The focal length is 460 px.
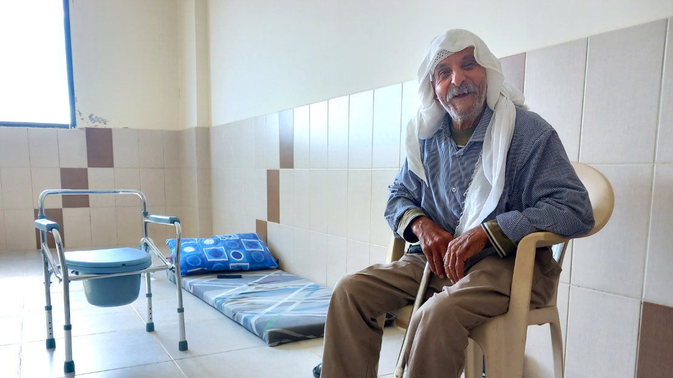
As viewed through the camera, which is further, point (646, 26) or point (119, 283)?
point (119, 283)

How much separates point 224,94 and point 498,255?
3319mm

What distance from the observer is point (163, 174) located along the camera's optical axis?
471cm

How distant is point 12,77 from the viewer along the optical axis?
164 inches

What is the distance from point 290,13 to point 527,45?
1817 millimetres

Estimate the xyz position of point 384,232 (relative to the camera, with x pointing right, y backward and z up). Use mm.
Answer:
(238, -2301, -217)

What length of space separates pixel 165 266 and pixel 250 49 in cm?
212

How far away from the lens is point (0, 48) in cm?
412

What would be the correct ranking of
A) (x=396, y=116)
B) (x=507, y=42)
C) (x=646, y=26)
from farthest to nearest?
(x=396, y=116) → (x=507, y=42) → (x=646, y=26)

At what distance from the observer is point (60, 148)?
168 inches

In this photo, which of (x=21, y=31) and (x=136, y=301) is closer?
(x=136, y=301)

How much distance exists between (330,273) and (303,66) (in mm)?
1316

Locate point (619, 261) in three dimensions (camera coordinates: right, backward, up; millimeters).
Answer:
(884, -1433, -226)

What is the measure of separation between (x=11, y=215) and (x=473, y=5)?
4273 millimetres

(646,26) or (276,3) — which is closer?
(646,26)

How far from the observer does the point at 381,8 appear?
2.32m

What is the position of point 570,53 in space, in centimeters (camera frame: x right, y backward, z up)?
(78, -153, 45)

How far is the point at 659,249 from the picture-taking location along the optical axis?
52.5 inches

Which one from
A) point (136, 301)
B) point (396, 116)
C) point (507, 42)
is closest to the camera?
point (507, 42)

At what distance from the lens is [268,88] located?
11.1 ft

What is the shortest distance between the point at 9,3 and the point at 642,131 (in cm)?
498

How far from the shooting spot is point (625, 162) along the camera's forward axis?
1411mm

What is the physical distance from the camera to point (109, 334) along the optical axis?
214cm
